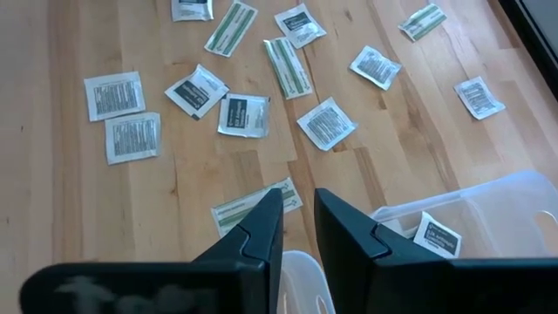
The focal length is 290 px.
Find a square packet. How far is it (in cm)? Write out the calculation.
Pixel: (200, 90)
Opposite edges: (180, 107), (213, 75)
Size in the image = sqrt((213 - 180)^2 + (107 - 75)^2) = 46 px
Real size ≈ 5.5 cm
Distance from the camera = focal length * real size / size in the image = 290 * 5.5 / 46 = 34.7 cm
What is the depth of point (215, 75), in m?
0.34
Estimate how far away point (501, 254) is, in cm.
31.7
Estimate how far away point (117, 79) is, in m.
0.32
